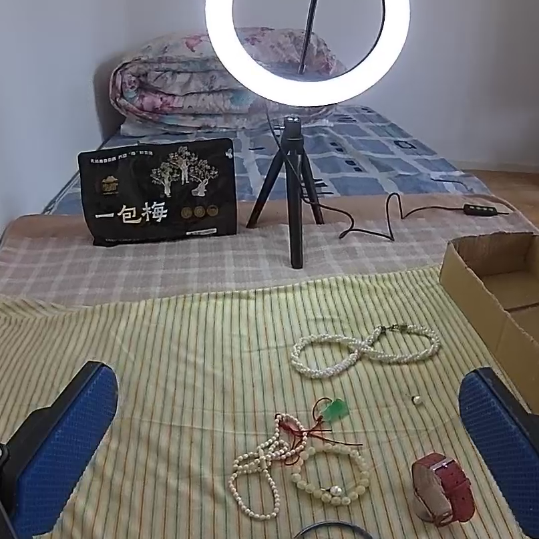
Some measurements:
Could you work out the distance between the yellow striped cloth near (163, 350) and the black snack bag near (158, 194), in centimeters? 26.6 cm
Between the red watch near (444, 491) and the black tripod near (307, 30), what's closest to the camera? the red watch
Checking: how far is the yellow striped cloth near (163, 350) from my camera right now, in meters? 0.409 m
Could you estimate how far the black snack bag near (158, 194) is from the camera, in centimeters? 58.6 cm
